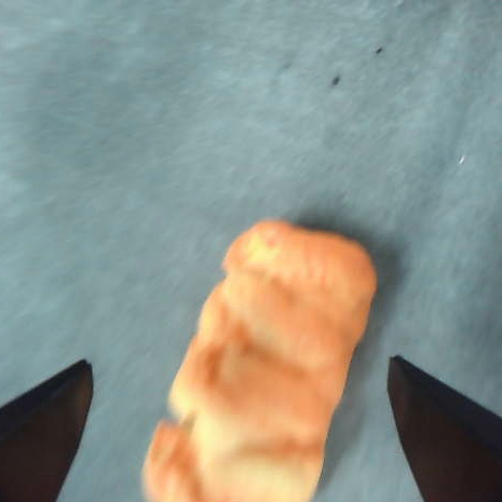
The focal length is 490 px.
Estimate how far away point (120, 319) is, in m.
0.21
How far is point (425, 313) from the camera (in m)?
0.19
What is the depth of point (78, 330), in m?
0.22
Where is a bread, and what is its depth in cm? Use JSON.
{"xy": [262, 362], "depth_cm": 16.0}
